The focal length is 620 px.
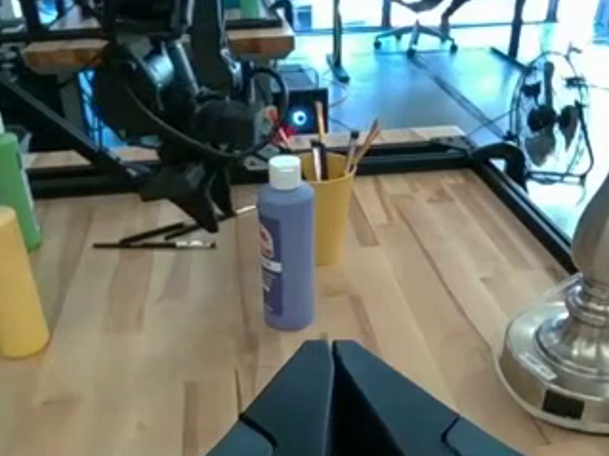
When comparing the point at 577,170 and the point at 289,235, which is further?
the point at 577,170

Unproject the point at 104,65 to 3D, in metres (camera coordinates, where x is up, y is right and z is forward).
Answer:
(0.135, -0.168, 0.524)

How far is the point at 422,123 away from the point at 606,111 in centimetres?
94.1

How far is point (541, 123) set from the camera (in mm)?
2620

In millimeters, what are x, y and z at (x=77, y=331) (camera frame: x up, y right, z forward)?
(-100, -221, 591)

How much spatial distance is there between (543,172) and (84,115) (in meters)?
1.845

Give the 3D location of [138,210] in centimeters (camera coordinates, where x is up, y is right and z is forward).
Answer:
(2.2, -22.1, 82.4)

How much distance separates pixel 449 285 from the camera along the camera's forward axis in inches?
25.76

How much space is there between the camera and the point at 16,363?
1.798ft

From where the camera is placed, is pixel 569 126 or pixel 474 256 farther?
pixel 569 126

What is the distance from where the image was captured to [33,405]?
50.0 centimetres

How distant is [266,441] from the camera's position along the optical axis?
0.222 ft

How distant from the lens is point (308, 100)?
2.171 m

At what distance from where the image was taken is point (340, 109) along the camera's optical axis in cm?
358.2

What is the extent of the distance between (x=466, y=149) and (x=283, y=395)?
894 millimetres

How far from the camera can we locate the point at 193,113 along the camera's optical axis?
605 millimetres

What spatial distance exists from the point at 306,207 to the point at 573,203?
232.9 centimetres

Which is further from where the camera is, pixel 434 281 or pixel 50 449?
pixel 434 281

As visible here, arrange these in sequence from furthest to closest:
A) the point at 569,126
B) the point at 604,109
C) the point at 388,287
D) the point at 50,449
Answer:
the point at 604,109
the point at 569,126
the point at 388,287
the point at 50,449

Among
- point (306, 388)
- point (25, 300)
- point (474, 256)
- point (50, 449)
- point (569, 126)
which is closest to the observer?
point (306, 388)

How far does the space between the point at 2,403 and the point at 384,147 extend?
2.142ft

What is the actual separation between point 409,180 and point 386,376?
2.698ft

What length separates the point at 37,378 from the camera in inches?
20.84
